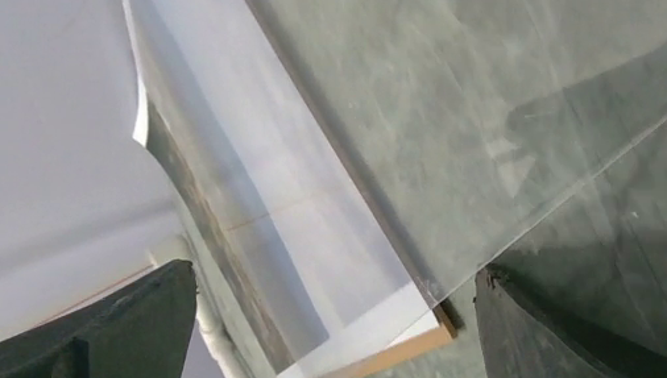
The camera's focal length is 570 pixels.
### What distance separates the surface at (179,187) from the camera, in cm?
56.3 centimetres

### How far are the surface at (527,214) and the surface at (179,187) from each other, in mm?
480 millimetres

